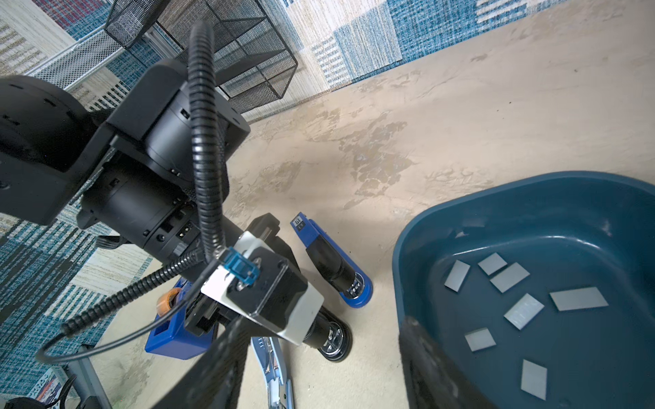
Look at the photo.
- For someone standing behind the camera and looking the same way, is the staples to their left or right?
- right
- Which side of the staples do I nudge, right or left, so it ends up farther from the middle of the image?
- left
